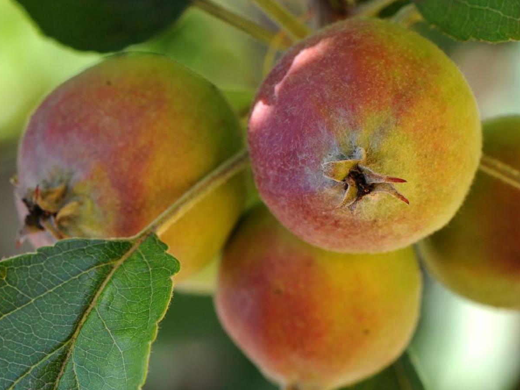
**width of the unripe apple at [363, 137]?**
3.9 cm

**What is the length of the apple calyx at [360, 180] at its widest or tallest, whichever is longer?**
1.4 cm

